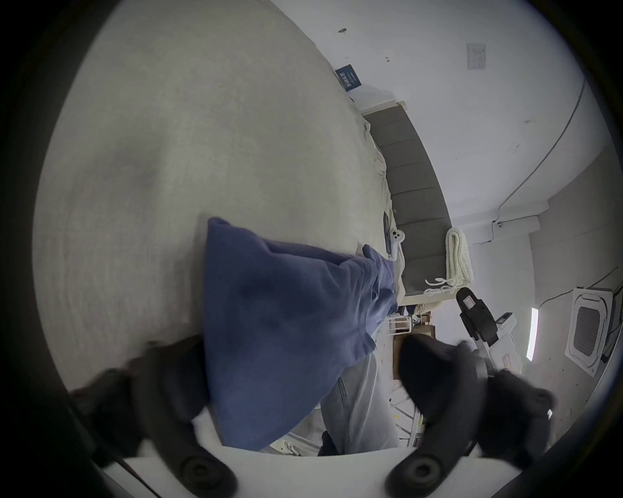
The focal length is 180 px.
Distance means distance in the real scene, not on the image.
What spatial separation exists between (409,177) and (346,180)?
0.639 m

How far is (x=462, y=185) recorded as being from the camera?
2015 millimetres

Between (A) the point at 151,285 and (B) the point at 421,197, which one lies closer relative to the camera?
(A) the point at 151,285

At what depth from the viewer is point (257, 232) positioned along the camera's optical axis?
0.128 m

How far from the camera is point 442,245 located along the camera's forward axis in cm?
67.6

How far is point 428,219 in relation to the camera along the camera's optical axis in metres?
0.720

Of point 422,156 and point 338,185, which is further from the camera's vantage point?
point 422,156

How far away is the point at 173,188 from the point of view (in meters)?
0.075

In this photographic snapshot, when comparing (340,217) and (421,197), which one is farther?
(421,197)

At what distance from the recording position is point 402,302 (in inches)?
29.95

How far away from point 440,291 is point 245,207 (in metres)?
0.814

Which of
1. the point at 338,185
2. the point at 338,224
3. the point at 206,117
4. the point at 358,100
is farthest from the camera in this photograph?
the point at 358,100

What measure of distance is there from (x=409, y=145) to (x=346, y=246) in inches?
34.67

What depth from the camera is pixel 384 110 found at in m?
0.887

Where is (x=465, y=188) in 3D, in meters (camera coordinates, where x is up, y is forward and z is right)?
(0.947, 2.086, 2.349)

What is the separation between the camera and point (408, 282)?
0.730 meters

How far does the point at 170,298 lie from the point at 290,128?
0.206 m

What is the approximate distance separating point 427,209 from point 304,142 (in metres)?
0.746

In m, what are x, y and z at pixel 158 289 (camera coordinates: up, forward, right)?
(-0.019, 0.065, -0.071)

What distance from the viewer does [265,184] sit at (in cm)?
14.1

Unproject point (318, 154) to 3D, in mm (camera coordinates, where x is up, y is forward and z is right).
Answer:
(139, 244, 9)

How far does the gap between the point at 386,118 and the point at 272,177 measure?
1.146 m

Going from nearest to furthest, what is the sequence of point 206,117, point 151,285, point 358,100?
1. point 151,285
2. point 206,117
3. point 358,100
